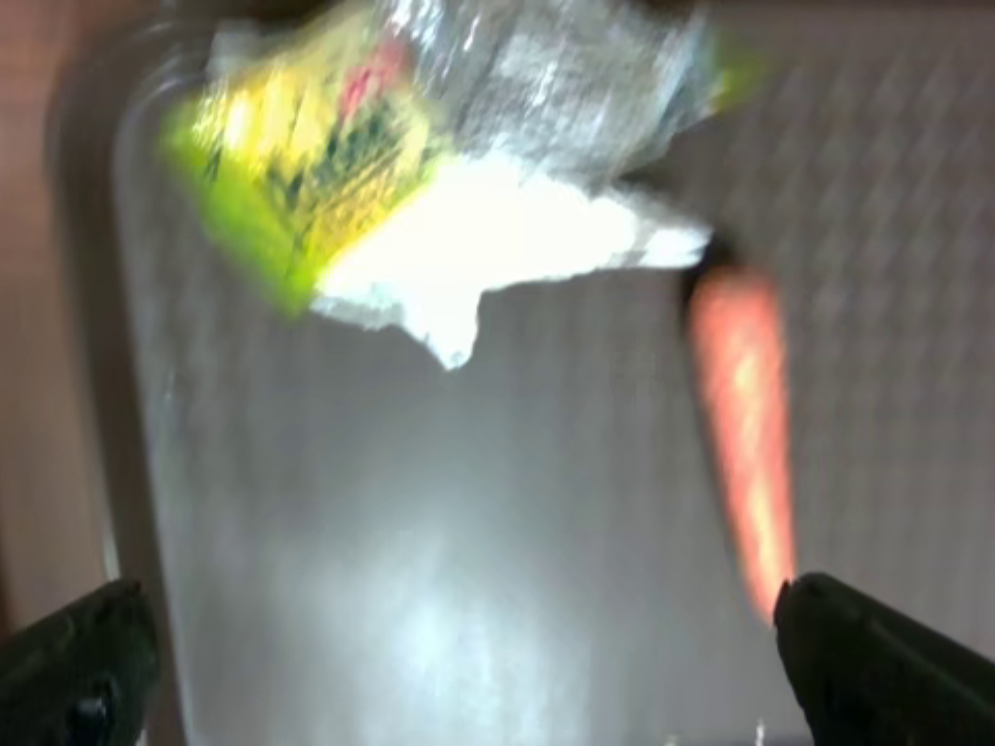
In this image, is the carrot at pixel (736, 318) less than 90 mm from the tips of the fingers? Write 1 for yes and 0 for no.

0

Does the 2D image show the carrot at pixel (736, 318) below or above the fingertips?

above

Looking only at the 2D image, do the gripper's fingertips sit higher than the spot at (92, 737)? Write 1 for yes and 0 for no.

1

